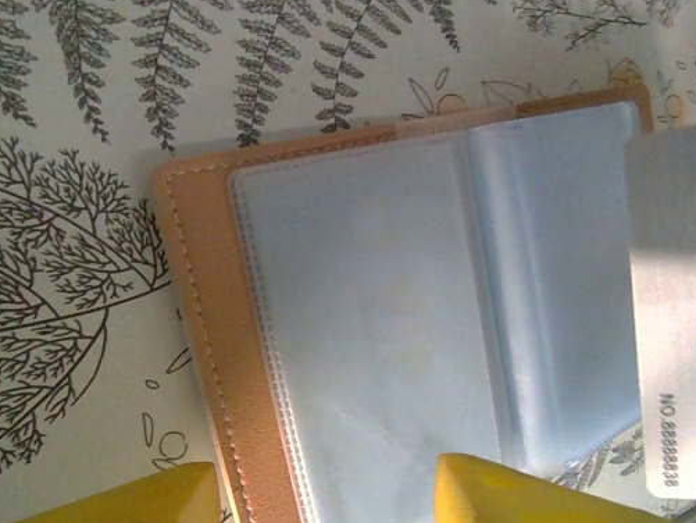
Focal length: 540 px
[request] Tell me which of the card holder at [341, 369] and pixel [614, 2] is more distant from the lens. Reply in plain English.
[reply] That would be pixel [614, 2].
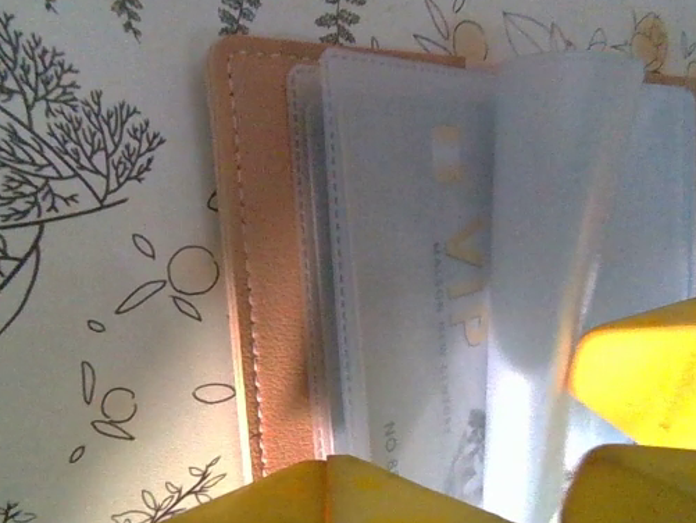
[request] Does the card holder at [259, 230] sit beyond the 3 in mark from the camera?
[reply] Yes.
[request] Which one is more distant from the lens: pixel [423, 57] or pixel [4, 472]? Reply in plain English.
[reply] Pixel [423, 57] sits farther back.
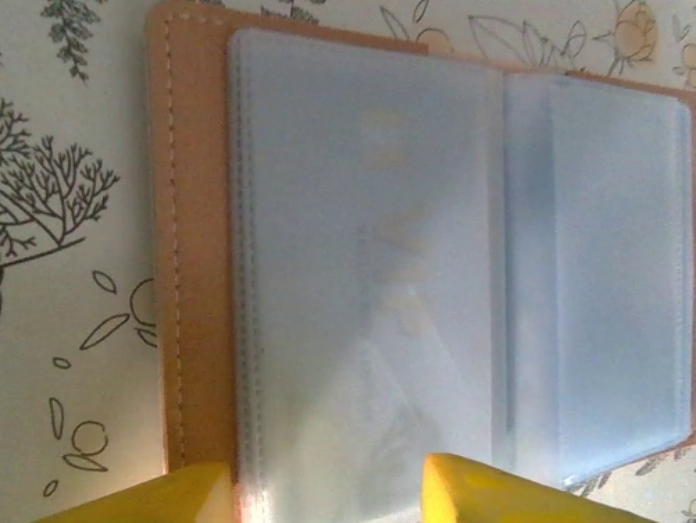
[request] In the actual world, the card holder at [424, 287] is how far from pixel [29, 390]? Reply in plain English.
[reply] About 2.9 in apart.
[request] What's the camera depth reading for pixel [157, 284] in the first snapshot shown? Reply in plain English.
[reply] Roughly 4.2 in from the viewpoint.
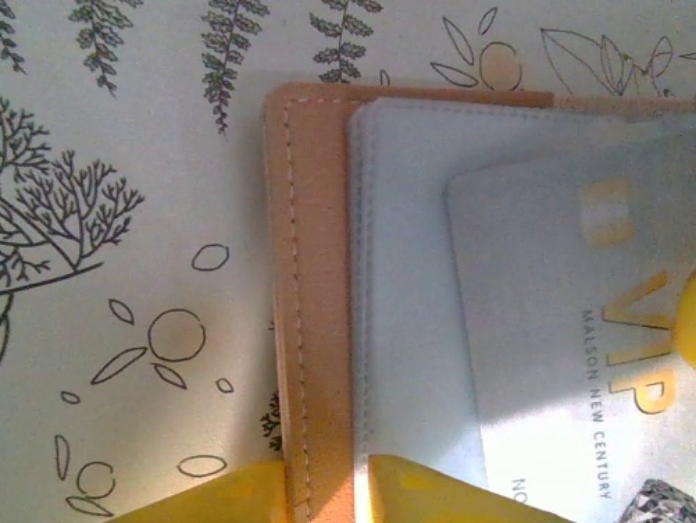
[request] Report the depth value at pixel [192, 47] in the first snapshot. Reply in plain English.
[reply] Somewhere near 4.4 in.
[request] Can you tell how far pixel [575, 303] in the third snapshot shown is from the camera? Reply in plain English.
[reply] Estimated at 5.2 in.
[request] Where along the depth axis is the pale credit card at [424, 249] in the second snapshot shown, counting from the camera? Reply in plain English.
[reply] 4.3 in, roughly.
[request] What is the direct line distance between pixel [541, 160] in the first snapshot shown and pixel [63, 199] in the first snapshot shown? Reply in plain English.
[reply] Approximately 4.6 in.
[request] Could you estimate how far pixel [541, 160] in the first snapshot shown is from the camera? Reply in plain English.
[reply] Roughly 5.8 in.
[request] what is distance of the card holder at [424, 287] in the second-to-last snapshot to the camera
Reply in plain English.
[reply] That's 4.4 in.
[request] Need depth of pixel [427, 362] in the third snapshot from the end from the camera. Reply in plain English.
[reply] Close to 4.3 in.
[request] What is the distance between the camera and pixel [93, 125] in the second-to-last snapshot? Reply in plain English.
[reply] Roughly 3.5 in from the viewpoint.
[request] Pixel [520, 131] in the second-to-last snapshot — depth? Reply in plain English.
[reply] Its depth is about 4.9 in.
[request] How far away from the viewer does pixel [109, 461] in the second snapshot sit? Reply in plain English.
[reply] Estimated at 3.4 in.
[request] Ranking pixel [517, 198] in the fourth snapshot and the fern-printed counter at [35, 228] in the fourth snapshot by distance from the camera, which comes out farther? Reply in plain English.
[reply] Pixel [517, 198] in the fourth snapshot sits farther back.
